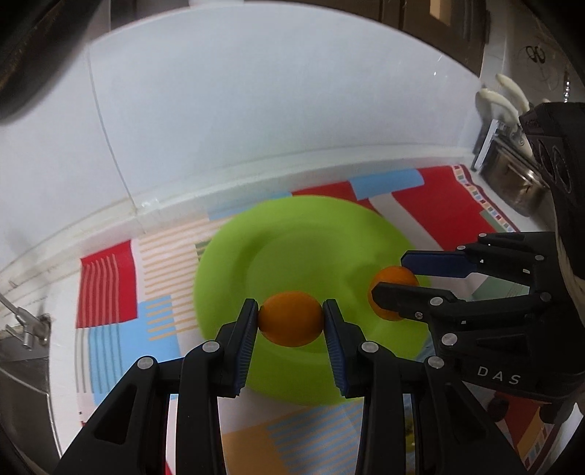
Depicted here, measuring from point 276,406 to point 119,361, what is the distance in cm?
14.8

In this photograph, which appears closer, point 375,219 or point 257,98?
point 257,98

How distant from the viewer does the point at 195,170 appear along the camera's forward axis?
222 millimetres

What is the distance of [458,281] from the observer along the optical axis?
0.210m

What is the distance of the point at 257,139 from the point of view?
0.226 meters

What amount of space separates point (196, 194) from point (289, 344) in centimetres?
19.8

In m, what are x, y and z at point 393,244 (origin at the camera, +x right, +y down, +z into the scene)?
(0.111, -0.003, 0.222)

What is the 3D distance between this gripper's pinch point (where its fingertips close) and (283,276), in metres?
0.079

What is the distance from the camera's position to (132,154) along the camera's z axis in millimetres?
172

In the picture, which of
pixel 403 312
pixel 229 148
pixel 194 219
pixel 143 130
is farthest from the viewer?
pixel 194 219

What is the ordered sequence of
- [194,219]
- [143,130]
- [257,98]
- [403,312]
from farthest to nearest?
1. [194,219]
2. [257,98]
3. [143,130]
4. [403,312]

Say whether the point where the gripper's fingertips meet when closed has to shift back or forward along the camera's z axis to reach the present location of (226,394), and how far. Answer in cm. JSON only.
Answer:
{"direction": "back", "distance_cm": 7.0}

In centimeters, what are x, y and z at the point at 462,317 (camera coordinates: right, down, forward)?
(7.5, 3.0, 7.3)

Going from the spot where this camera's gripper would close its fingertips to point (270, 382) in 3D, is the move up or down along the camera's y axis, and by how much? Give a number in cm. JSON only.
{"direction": "down", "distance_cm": 5.9}

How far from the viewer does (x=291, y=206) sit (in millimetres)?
253

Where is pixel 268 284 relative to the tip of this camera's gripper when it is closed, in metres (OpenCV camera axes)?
(-0.019, -0.002, 0.072)

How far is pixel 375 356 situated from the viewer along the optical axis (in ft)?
0.223

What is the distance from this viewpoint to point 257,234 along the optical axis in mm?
231

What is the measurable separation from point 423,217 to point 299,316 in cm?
27.0

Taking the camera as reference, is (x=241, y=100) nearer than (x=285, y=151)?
Yes

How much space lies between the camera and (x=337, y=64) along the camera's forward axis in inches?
7.21

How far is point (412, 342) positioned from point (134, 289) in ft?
0.887

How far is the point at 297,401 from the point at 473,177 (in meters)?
0.586

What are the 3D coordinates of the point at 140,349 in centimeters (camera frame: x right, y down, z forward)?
(-13.6, 9.2, 15.6)

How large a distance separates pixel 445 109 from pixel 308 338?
443mm

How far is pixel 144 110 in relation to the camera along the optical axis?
5.80 inches
